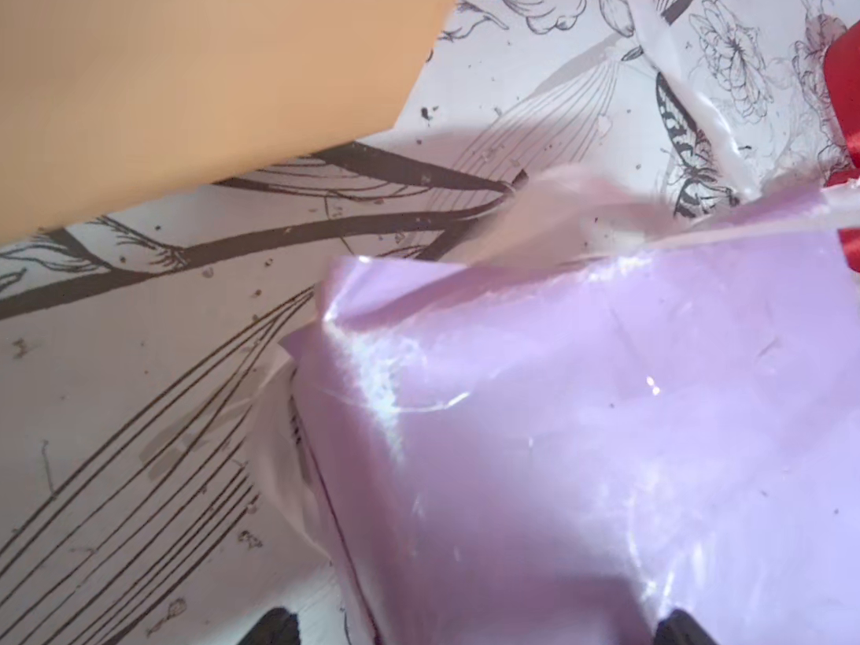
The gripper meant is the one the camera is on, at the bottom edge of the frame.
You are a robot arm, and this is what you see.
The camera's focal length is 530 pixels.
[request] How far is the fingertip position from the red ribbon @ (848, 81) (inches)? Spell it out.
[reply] Fourteen inches
